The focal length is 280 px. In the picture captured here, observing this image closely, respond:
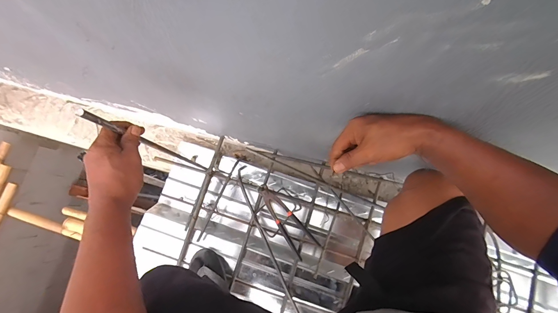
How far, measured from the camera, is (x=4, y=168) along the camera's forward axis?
203.6cm

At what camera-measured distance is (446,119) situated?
0.344m

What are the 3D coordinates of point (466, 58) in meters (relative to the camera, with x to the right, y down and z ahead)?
(0.160, -0.083, 0.240)

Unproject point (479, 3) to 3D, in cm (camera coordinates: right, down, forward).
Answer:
(13.2, -10.1, 18.5)

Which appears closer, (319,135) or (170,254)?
(319,135)

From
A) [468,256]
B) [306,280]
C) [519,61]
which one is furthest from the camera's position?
[306,280]

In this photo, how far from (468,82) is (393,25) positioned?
0.107 meters

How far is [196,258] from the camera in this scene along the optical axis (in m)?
0.740

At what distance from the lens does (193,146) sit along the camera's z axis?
89.0 centimetres

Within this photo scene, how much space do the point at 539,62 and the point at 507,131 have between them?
5.53 inches

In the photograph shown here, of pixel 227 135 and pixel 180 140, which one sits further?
pixel 180 140

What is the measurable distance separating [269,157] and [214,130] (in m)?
0.179

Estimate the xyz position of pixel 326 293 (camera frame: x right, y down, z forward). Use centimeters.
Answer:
(12.7, 37.0, 75.6)

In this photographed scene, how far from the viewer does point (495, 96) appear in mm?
282

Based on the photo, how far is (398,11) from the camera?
211mm

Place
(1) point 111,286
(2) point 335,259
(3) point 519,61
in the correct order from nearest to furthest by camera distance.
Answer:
1. (3) point 519,61
2. (1) point 111,286
3. (2) point 335,259

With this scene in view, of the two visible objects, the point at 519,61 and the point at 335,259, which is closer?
the point at 519,61

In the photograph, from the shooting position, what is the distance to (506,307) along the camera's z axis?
2.222ft

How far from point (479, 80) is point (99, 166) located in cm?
41.7

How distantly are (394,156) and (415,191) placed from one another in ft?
0.618

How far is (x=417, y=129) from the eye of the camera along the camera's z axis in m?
0.334

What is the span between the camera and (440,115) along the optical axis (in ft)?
1.114

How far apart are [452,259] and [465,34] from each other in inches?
14.92
